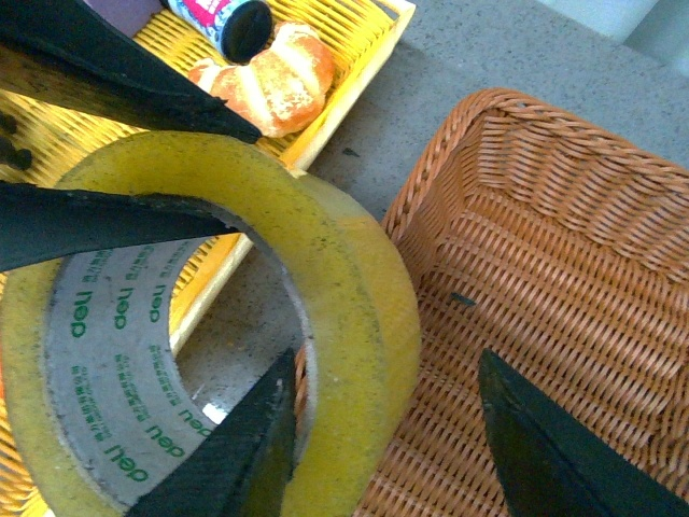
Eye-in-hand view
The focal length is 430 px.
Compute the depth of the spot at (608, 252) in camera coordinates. 0.291 meters.
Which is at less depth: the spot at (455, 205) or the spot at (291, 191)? The spot at (291, 191).
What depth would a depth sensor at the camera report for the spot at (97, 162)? 0.104 meters.
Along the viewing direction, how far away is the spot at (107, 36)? 0.082 meters.
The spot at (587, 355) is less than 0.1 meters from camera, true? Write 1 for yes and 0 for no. 0
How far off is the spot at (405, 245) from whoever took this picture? 0.247 meters.
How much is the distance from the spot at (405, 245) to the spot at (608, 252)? 0.152 meters.
